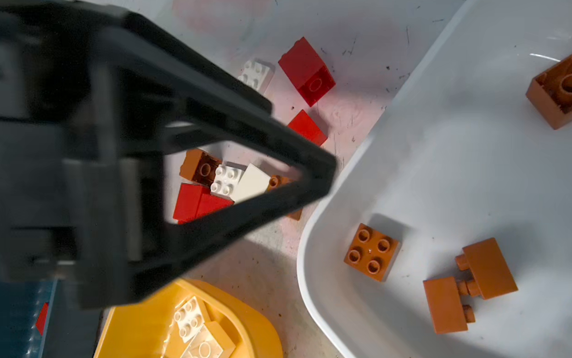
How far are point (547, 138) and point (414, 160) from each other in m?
0.087

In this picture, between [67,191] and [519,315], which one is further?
[519,315]

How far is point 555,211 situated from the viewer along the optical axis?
0.655ft

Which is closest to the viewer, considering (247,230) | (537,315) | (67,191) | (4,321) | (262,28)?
(67,191)

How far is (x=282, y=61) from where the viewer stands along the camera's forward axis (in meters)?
0.303

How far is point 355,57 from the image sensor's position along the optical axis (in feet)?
1.000

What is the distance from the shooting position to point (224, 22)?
0.403m

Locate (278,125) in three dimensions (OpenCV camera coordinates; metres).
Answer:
(-0.002, -0.015, 0.099)

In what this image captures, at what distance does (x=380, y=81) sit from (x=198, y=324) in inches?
10.70

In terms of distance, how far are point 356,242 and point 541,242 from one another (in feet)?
0.398

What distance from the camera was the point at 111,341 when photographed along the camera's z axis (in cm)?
27.7

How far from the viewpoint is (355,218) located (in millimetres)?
249

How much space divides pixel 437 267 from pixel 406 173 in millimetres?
72

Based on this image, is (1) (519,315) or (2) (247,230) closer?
(2) (247,230)

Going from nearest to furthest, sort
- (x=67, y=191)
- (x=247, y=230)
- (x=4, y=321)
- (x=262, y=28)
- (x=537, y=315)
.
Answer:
(x=67, y=191) → (x=247, y=230) → (x=537, y=315) → (x=262, y=28) → (x=4, y=321)

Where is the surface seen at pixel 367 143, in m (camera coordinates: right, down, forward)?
(0.053, -0.021, 0.205)

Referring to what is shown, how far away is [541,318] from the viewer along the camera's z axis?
0.187 metres

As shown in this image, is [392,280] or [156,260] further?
[392,280]

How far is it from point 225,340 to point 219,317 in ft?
0.091

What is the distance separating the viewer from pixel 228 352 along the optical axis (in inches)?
10.59

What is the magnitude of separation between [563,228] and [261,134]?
0.710 ft

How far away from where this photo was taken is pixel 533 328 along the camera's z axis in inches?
7.40

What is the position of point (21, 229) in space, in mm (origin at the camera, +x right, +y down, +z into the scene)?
(-69, 13, 82)
